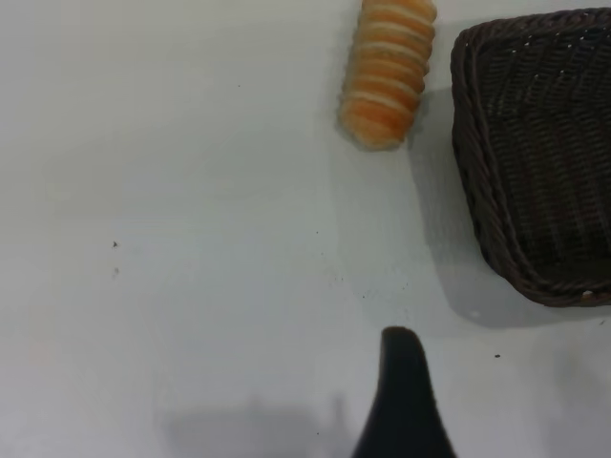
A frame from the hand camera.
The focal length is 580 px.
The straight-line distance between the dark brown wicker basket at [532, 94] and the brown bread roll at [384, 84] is 0.119m.
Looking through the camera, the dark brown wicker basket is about 0.466m away.
